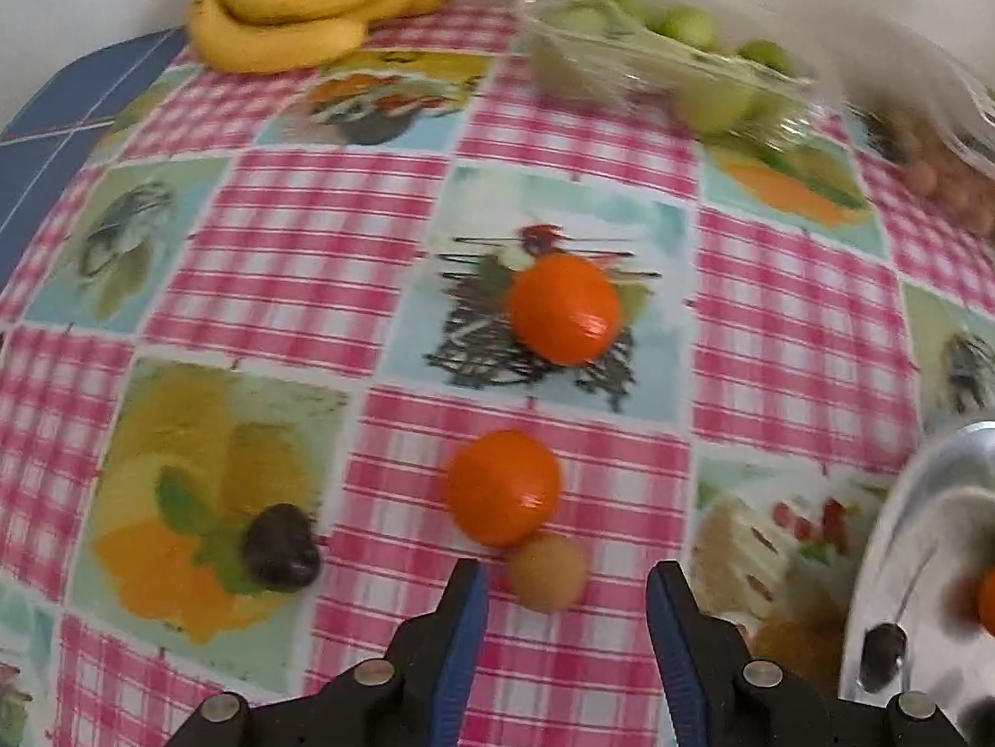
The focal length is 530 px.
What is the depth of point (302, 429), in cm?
17.9
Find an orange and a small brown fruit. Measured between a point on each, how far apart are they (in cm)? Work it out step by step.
Orange: at (502, 488), depth ≈ 15.0 cm
Small brown fruit: at (549, 574), depth ≈ 15.4 cm
Offset in the image plane ≈ 3.0 cm
Depth offset = 15.4 − 15.0 = 0.4 cm
Distance = √(offset in the image plane² + depth offset²) = √(3.0² + 0.4²) = 3.0 cm
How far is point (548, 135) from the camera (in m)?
0.242
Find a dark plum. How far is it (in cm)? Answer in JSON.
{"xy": [284, 548], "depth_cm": 14.6}
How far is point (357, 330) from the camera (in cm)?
19.5
